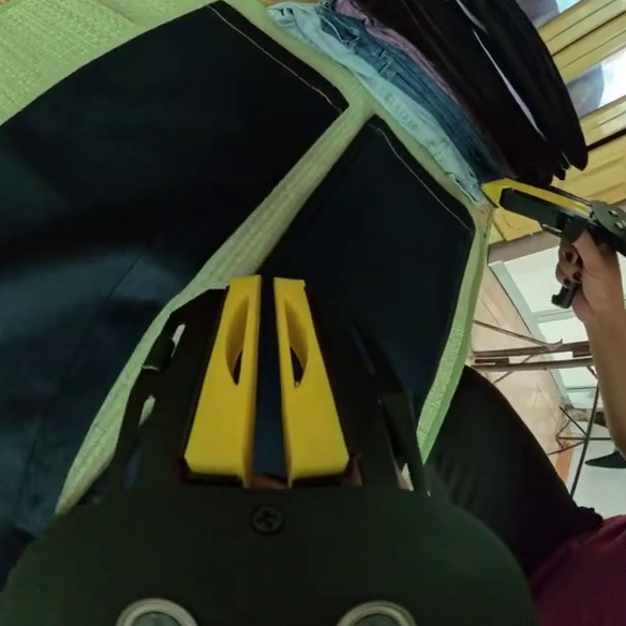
The camera is separated from the spot at 133,166 by 30.1 cm.
The distance between the lens and the spot at 313,196 is 43.4 cm.
The estimated depth of the spot at 105,188 from the camera is 28.1 cm.
The spot at 298,130 appears at a camera distance of 44.4 cm.
The camera is separated from the spot at 125,363 by 28.1 cm.
